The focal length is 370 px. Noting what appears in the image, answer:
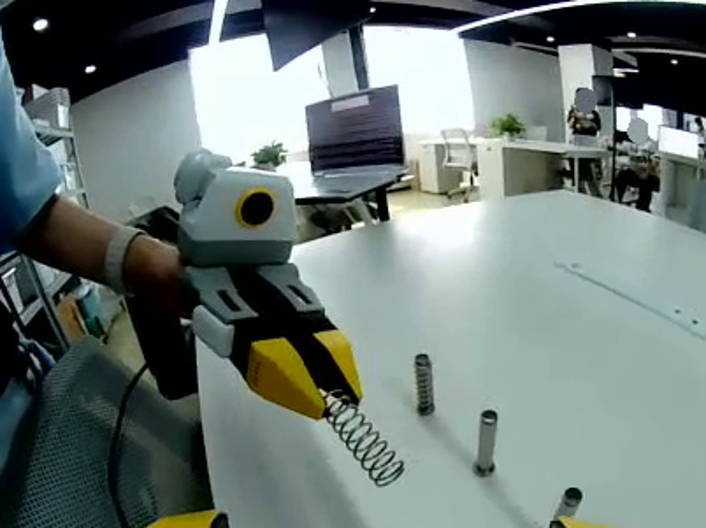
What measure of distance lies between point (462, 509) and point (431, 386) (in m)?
0.11

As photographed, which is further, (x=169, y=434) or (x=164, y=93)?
(x=164, y=93)

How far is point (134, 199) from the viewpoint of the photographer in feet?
12.28

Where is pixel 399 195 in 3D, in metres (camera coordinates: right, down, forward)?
(0.589, -0.903, 4.774)

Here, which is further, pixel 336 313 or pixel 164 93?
pixel 164 93

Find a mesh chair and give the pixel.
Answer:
(81,427)

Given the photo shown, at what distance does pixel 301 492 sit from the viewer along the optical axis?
0.24 meters

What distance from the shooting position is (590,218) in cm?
79.8

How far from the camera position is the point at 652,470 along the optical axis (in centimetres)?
18.5

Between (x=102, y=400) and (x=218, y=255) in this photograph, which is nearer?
(x=218, y=255)

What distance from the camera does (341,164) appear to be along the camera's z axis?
109.6 cm

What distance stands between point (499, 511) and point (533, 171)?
4.00m

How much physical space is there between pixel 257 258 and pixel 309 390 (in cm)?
11.6

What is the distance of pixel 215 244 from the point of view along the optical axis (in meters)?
0.23

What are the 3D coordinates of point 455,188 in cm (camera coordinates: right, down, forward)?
(126.3, -98.7, 451.8)

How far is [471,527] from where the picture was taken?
0.627ft

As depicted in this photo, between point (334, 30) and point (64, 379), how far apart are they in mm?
979

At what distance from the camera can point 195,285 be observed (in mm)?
209
